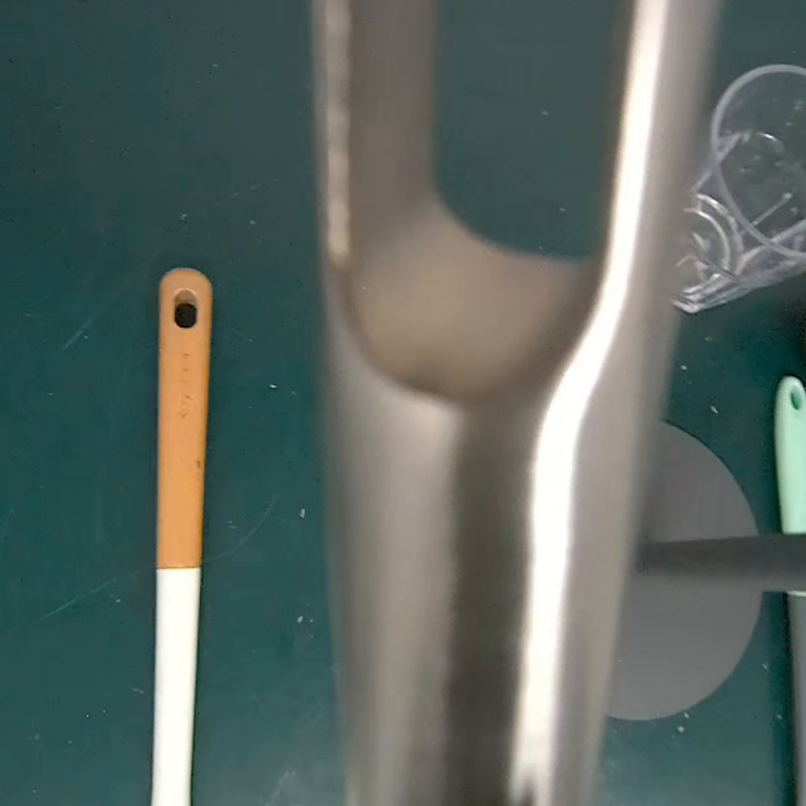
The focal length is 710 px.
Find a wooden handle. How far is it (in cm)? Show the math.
Position in the image: (188, 290)
Edges: (180, 568), (186, 269)
Size in pixels = sqrt((186 - 180)**2 + (568 - 269)**2) = 299 px
Real size ~ 12.4 cm
Depth = focal length * real size / size in pixels = 710 * 12.4 / 299 = 29.4 cm
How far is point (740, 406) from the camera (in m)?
0.377
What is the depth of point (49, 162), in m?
0.320
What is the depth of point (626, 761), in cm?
33.6
